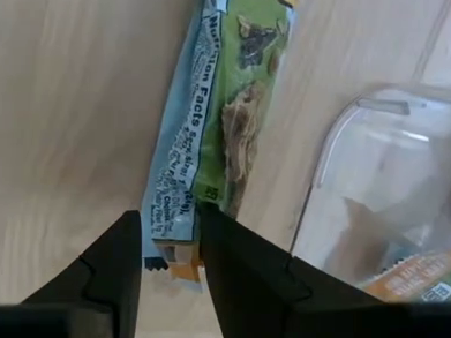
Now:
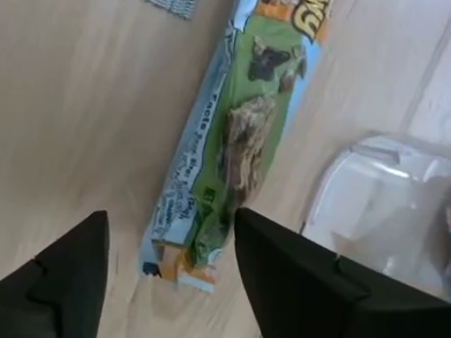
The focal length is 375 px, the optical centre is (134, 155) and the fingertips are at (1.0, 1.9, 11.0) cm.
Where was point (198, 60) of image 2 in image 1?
[178, 20]
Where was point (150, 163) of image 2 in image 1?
[133, 137]
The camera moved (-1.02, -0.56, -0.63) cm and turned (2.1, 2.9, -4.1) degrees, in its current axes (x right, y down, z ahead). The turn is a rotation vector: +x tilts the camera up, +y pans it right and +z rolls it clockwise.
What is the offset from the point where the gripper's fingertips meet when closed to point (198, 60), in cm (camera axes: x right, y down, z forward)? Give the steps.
In image 1: (178, 20)
Lens distortion: small
Without the rotation = (178, 20) rotated by (-2.1, -2.9, 4.1) degrees = (167, 39)
Disparity in x = 167 - 198 = -31 px
Pixels from centre = 167 - 134 = 33 px
Depth = (focal length * move right - pixels from centre * move ahead) / disparity = (375 * (-1.02) - 33 * (-0.63)) / (-31) = (-382.5 - (-20.79)) / (-31) = -361.71 / (-31) = 11.7 cm
Right of the camera = (x - centre x) * depth / focal length = (198 - 134) * 11.7 / 375 = 2.0 cm
Down from the camera = (y - centre y) * depth / focal length = (60 - 155) * 11.7 / 375 = -3.0 cm
Offset = (right, down, depth) - fingertips = (2.0, -3.0, 11.7) - (1.0, 1.9, 11.0) = (1.0, -4.9, 0.7) cm
Between the fingers? no
